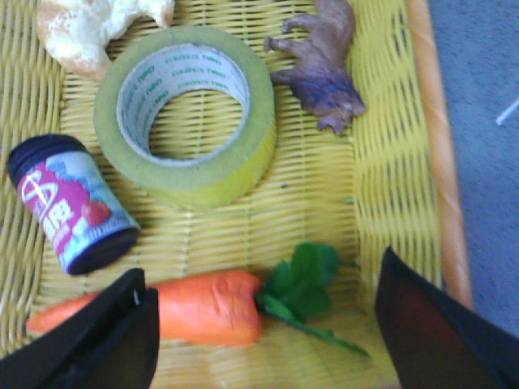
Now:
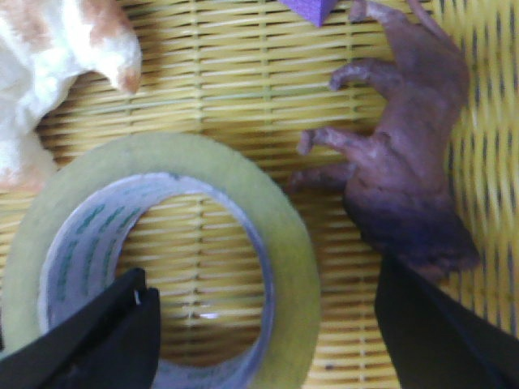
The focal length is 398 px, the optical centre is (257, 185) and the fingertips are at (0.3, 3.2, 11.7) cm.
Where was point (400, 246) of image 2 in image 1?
[319, 96]
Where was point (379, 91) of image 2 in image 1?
[309, 29]
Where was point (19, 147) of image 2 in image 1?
[98, 49]
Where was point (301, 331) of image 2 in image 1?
[263, 111]
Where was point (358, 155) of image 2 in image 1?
[296, 49]
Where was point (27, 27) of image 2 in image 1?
out of view
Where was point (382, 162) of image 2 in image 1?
[308, 51]
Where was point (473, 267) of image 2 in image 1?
[362, 113]
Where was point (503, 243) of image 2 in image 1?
[375, 95]
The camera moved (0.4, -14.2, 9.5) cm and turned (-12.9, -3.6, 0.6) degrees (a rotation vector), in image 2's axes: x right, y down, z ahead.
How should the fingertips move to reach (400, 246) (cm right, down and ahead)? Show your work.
Same point in image 1: (319, 96)
Lens distortion: small
With the camera's turn undone = (319, 96) rotated by (12.9, 3.6, -0.6) degrees = (350, -8)
Shift in y = -8 - 246 = -254 px
Pixels from centre = -8 - 185 = -193 px
Depth = (focal length · move down - pixels from centre · move ahead) / shift = (398 · (-14.2) - (-193) · 9.5) / (-254) = (-5651.6 - (-1833.5)) / (-254) = -3818.1 / (-254) = 15.0 cm
Right of the camera = (x - centre x) · depth / focal length = (400 - 257) · 15.0 / 398 = 5.4 cm
Down from the camera = (y - centre y) · depth / focal length = (246 - 185) · 15.0 / 398 = 2.3 cm
From the fingertips = (right, down, depth) - fingertips = (5.4, 2.3, 15.0) - (0.3, 3.2, 11.7) = (5.1, -0.9, 3.3) cm
Between the fingers? no
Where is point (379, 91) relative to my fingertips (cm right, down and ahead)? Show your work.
Same point in image 1: (309, 29)
Lens distortion: small
With the camera's turn undone = (309, 29) rotated by (12.9, 3.6, -0.6) degrees = (341, -90)
Shift in y = -90 - 91 = -181 px
Pixels from centre = -90 - 185 = -275 px
Depth = (focal length · move down - pixels from centre · move ahead) / shift = (398 · (-14.2) - (-275) · 9.5) / (-181) = (-5651.6 - (-2612.5)) / (-181) = -3039.1 / (-181) = 16.8 cm
Right of the camera = (x - centre x) · depth / focal length = (379 - 257) · 16.8 / 398 = 5.1 cm
Down from the camera = (y - centre y) · depth / focal length = (91 - 185) · 16.8 / 398 = -4.0 cm
From the fingertips = (right, down, depth) - fingertips = (5.1, -4.0, 16.8) - (0.3, 3.2, 11.7) = (4.8, -7.2, 5.1) cm
Between the fingers? no
